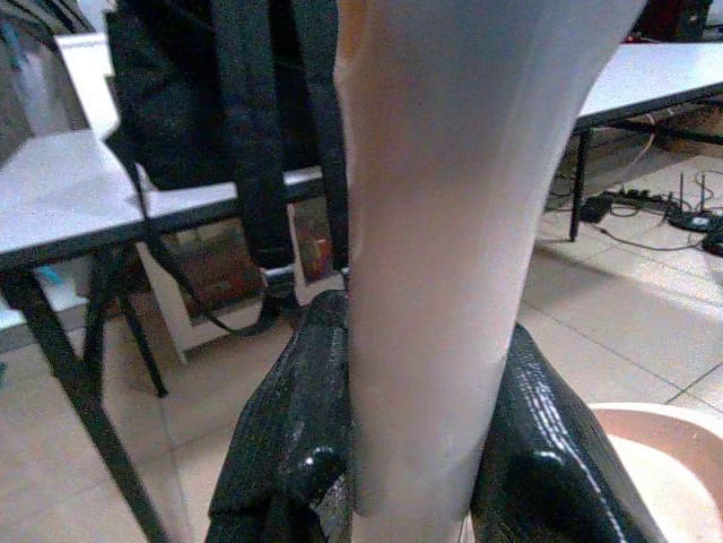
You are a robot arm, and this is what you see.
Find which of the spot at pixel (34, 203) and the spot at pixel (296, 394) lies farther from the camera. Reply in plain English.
When the spot at pixel (34, 203) and the spot at pixel (296, 394) are compared by camera distance, the farther is the spot at pixel (34, 203).
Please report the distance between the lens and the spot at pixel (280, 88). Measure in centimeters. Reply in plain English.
The spot at pixel (280, 88) appears at a camera distance of 40.5 cm.
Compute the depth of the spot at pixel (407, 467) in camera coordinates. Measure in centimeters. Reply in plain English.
Looking through the camera, the spot at pixel (407, 467) is about 6.4 cm away.
